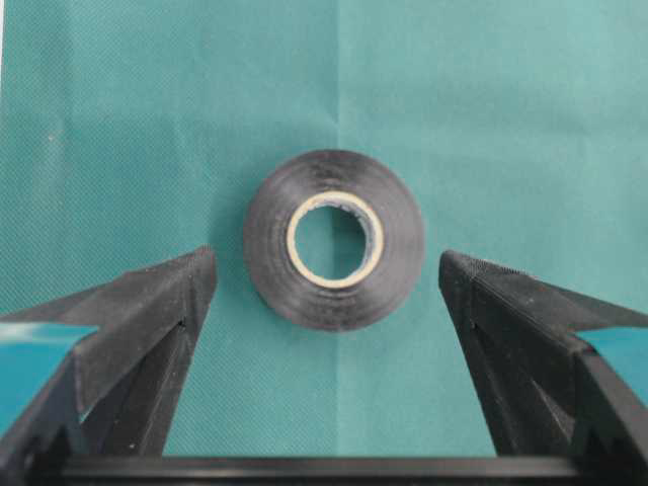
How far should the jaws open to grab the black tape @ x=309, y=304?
Looks like 69 mm.

